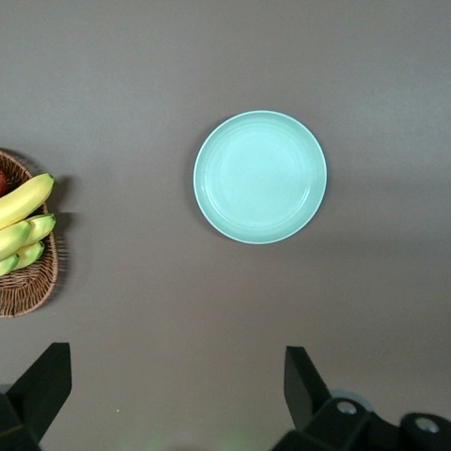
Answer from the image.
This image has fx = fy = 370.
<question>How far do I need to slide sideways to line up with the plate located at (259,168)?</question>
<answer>Something like 10 centimeters right.</answer>
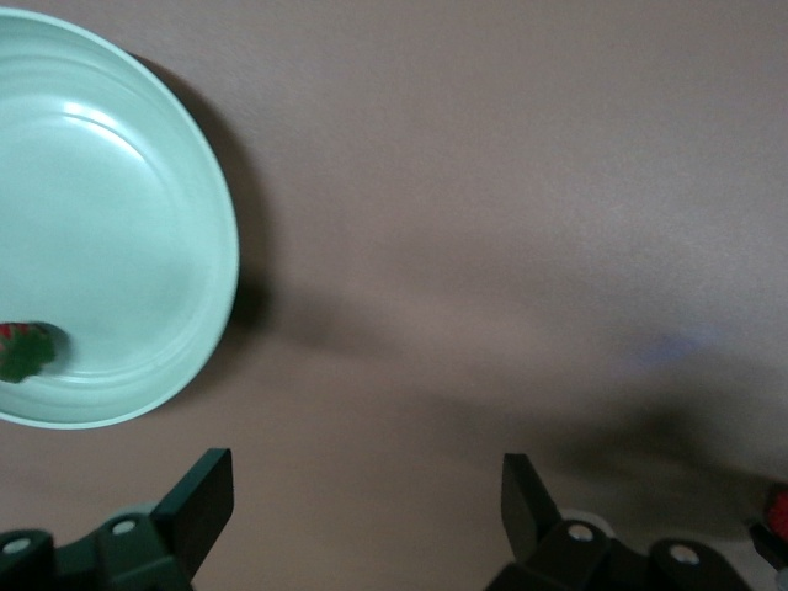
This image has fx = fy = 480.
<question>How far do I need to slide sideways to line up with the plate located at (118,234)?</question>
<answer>Something like 13 centimeters left.</answer>
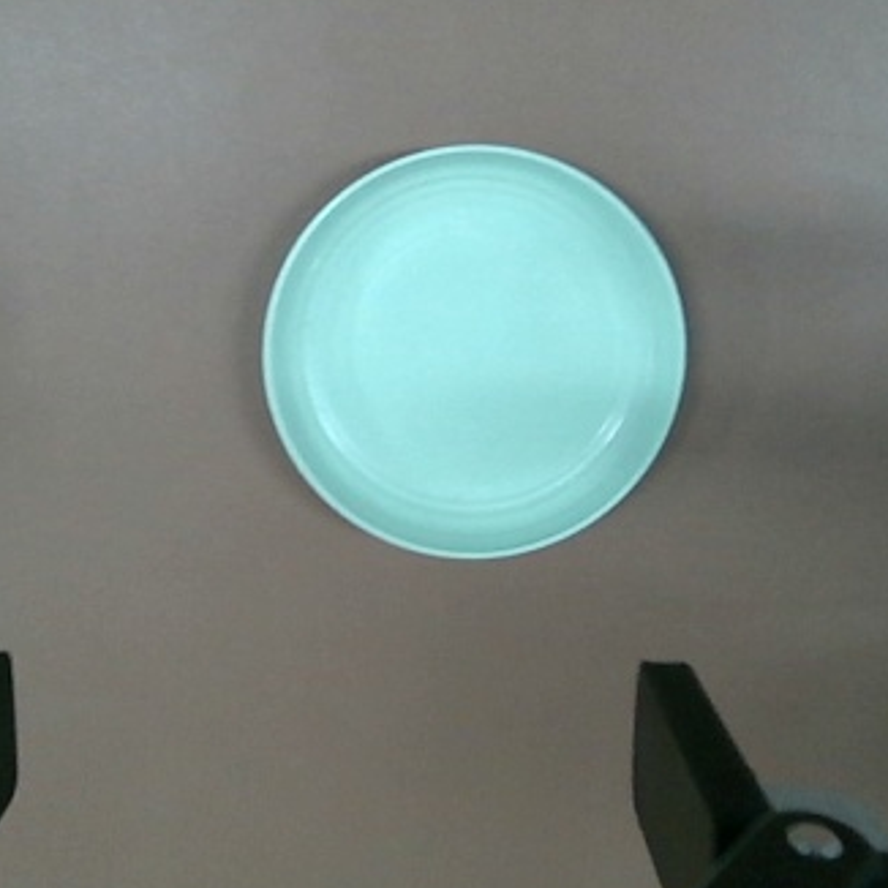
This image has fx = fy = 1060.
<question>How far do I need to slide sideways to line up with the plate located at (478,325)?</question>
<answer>Something like 5 centimeters right.</answer>
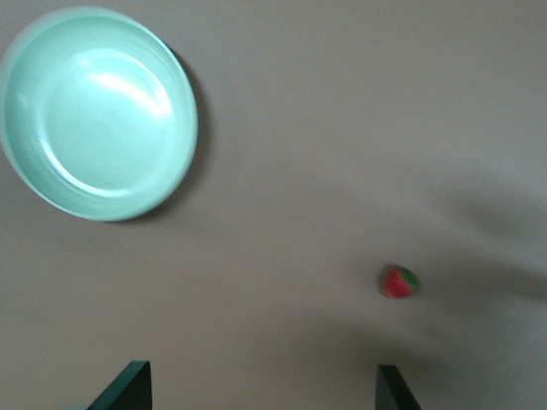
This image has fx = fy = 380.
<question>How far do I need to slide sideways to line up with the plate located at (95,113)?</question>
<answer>Something like 19 centimeters left.</answer>
